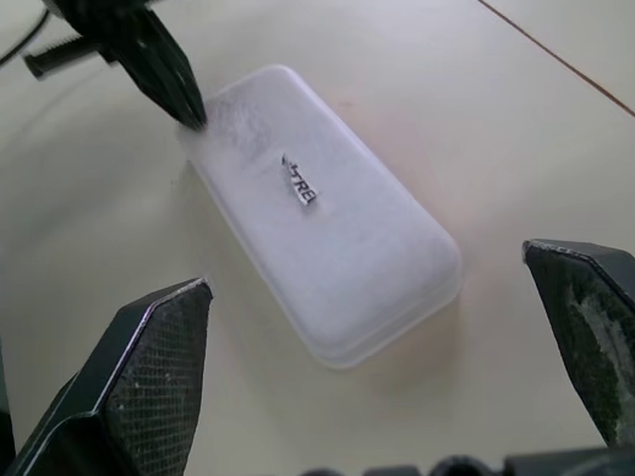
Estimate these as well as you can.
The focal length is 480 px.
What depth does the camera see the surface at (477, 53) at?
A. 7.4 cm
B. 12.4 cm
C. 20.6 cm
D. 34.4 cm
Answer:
D. 34.4 cm
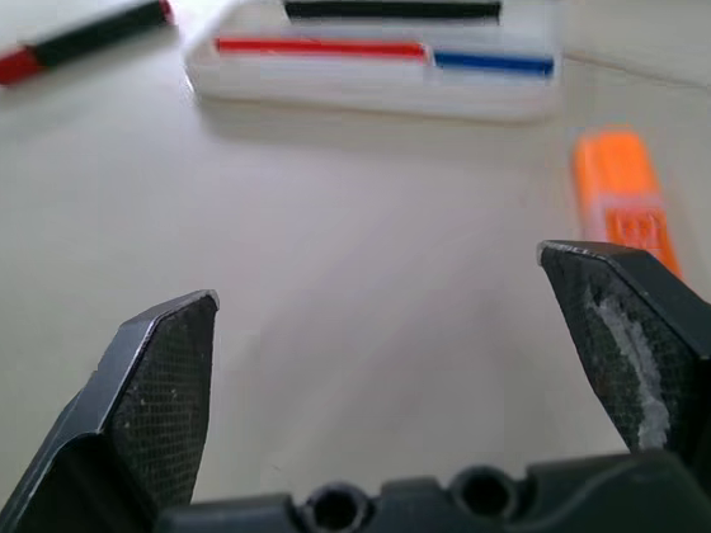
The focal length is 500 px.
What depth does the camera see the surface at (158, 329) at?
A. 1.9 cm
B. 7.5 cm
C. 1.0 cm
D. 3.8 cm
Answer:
B. 7.5 cm
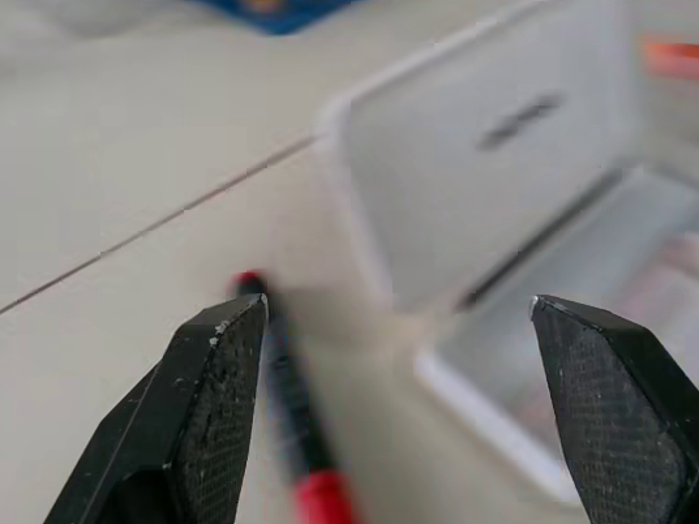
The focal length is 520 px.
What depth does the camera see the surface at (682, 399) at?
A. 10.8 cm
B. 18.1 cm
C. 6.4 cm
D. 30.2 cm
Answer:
C. 6.4 cm
